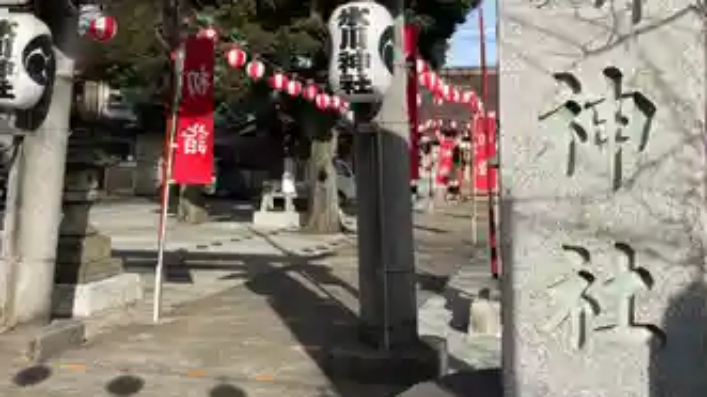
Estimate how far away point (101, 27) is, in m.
9.211
